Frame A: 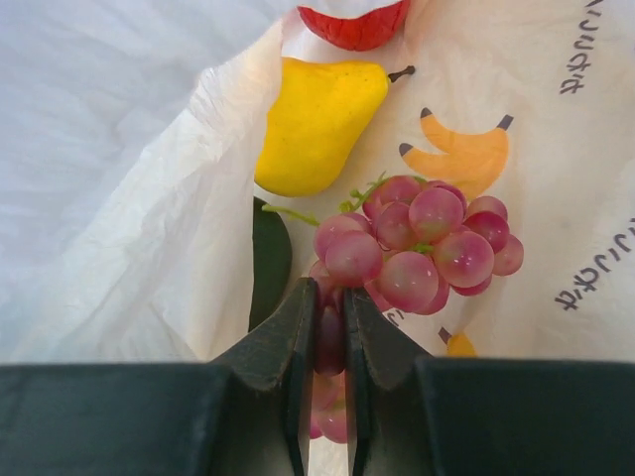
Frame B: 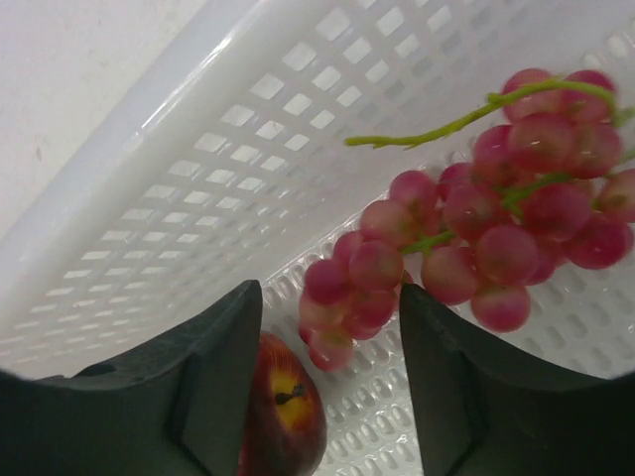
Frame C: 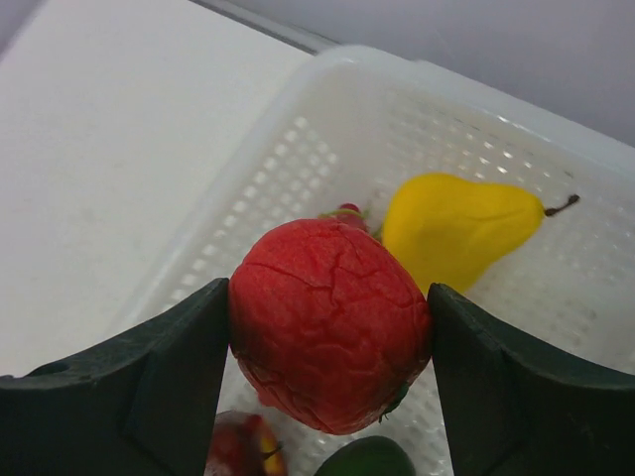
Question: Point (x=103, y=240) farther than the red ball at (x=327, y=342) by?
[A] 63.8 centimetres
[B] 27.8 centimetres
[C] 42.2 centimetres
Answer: [B]

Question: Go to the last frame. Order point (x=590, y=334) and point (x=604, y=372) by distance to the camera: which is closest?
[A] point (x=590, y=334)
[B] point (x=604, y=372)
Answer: [B]

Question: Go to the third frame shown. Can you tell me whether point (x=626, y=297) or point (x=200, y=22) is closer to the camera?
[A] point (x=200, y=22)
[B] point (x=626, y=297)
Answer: [B]

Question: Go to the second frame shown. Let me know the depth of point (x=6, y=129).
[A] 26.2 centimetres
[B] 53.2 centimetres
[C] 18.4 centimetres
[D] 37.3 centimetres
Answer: [A]

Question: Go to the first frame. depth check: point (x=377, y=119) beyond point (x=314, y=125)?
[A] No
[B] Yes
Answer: [B]

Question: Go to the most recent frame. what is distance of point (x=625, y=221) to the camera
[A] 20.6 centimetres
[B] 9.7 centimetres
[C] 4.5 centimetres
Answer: [A]

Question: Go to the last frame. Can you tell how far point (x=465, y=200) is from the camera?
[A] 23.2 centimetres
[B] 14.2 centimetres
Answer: [A]

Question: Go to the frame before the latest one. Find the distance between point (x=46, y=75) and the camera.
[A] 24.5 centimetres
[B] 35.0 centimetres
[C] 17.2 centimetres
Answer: [A]

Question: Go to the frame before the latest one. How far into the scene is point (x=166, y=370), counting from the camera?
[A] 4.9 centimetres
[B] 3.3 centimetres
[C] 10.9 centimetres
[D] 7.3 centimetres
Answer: [D]

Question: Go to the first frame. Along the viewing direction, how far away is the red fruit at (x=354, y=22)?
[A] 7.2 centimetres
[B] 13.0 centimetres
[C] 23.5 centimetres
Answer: [C]

